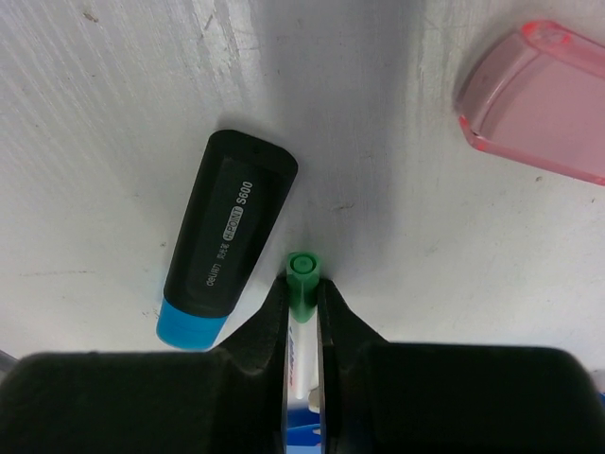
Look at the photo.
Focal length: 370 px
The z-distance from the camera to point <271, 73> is 83mm.
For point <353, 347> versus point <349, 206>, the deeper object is point <349, 206>.
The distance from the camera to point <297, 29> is 76mm.
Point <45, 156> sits 104mm from the camera.
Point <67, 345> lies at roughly 203mm from the camera.
